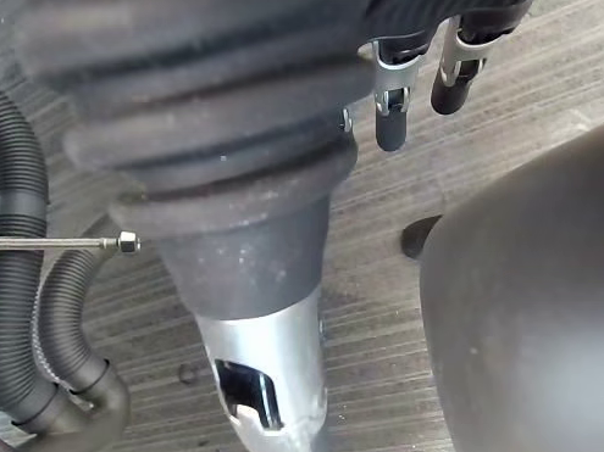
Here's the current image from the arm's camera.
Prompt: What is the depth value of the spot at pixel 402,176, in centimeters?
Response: Around 60.5 cm.

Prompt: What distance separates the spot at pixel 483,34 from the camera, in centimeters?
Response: About 16.4 cm.

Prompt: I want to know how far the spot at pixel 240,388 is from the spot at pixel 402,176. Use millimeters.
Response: It's about 582 mm.

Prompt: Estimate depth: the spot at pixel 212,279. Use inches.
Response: The spot at pixel 212,279 sits about 2.0 in away.

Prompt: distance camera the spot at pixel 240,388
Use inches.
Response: The spot at pixel 240,388 sits about 2.3 in away.

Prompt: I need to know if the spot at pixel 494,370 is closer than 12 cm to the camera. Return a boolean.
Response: true

